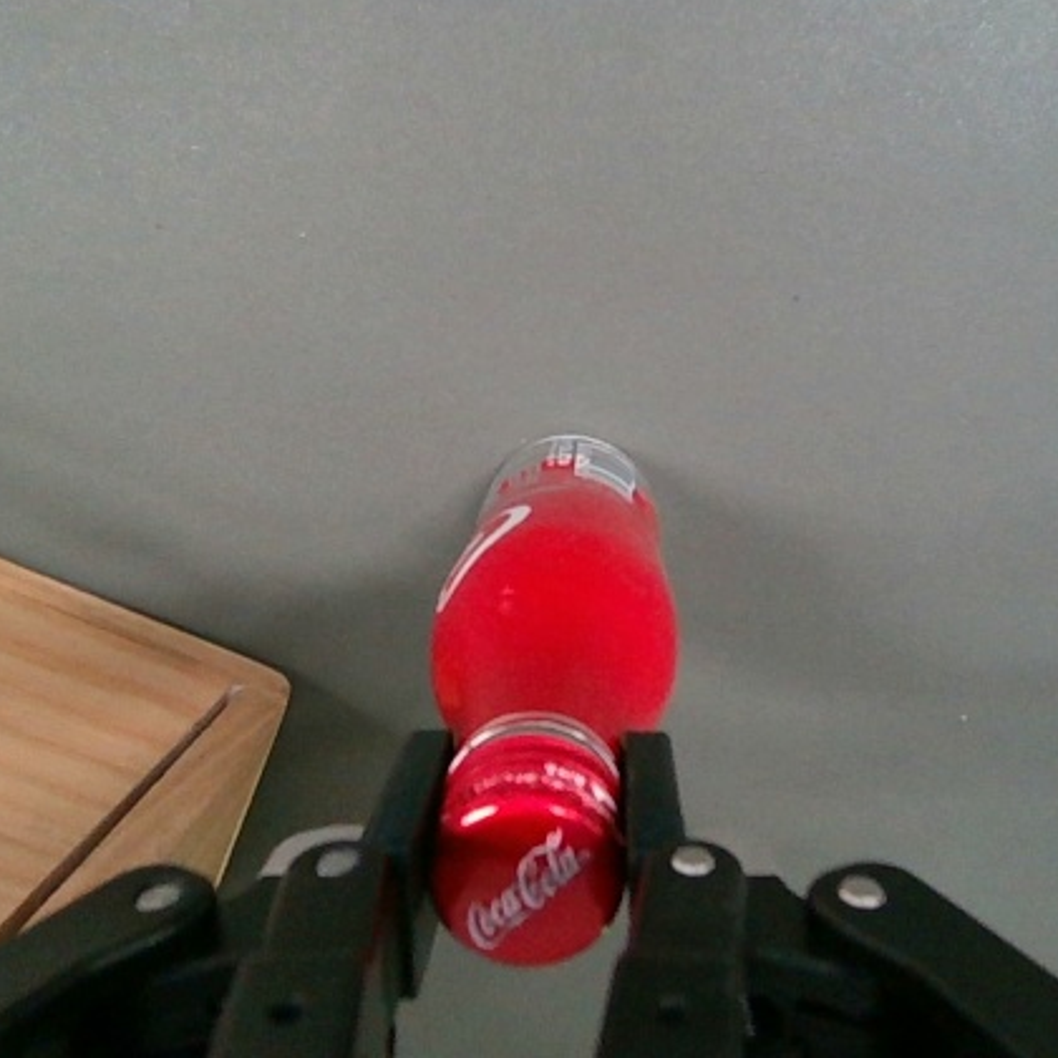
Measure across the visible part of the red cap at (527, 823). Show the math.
Actual size ≈ 3.2 cm
Opposite edges: (527, 716), (527, 963)
Size in pixels = 963 − 716 = 247 px
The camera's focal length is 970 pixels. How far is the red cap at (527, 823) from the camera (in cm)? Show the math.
Distance from the camera = focal length × actual size ÷ size in pixels = 970 × 3.2 ÷ 247 = 12.6 cm
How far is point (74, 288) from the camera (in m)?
0.294
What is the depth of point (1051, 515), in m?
0.305
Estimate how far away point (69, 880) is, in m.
0.199
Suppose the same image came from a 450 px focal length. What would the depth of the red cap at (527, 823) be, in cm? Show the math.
Distance from the camera = focal length × actual size ÷ size in pixels = 450 × 3.2 ÷ 247 = 5.8 cm
